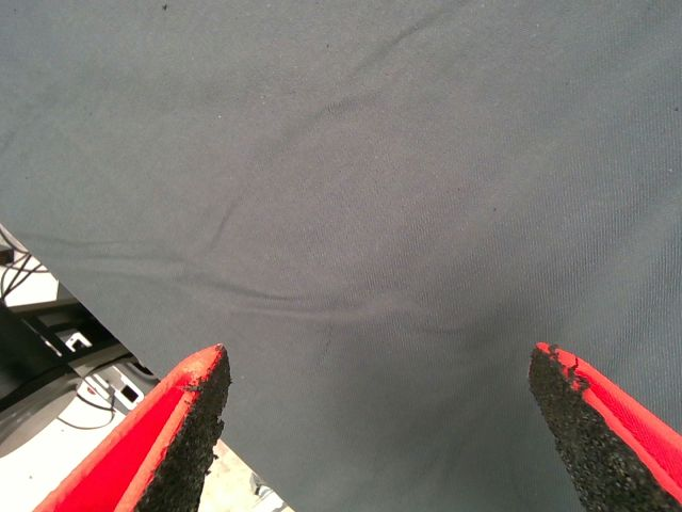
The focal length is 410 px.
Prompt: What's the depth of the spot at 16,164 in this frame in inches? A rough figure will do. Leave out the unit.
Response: 9

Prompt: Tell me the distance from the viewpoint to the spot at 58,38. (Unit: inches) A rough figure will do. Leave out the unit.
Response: 8

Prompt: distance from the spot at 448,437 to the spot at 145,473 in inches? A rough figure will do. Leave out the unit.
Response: 7

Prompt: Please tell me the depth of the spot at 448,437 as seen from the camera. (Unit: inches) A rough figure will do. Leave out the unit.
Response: 8

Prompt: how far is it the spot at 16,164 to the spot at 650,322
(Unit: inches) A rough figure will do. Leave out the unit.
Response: 13

